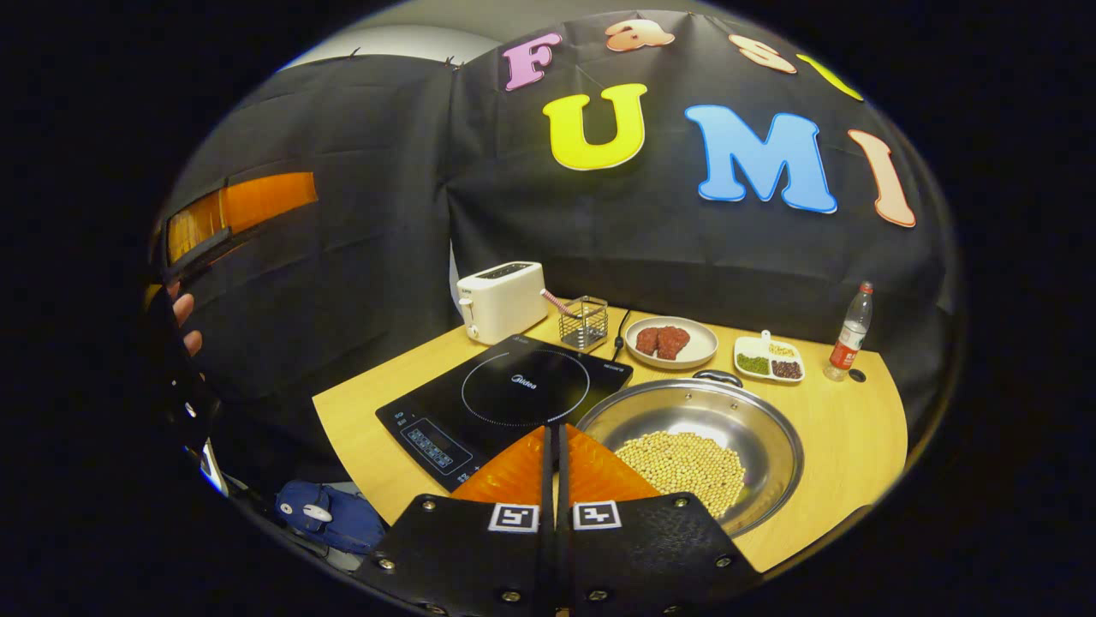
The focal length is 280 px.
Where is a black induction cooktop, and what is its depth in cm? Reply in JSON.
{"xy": [531, 384], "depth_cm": 41.1}
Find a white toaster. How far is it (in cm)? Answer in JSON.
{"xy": [503, 305], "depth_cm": 61.5}
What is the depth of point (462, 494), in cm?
7.4
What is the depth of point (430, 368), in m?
0.548
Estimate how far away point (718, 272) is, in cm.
57.1
